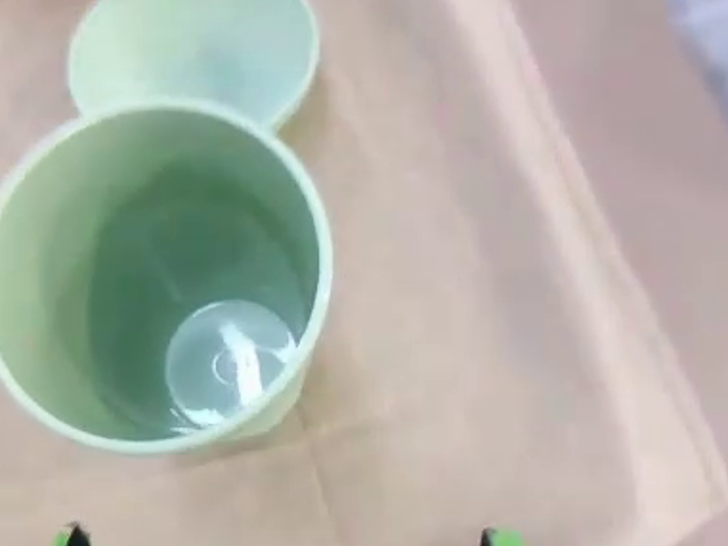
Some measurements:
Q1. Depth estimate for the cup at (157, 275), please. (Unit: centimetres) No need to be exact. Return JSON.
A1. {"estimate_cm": 25}

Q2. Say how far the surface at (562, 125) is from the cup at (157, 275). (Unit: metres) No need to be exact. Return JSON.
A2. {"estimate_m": 0.22}

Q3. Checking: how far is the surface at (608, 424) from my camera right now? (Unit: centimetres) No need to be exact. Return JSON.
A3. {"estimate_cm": 30}

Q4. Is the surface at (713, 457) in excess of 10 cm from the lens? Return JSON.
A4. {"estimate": true}

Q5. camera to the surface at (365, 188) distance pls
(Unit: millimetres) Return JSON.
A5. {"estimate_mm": 324}

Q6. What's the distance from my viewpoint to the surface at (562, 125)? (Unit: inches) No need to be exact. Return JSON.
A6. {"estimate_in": 14}

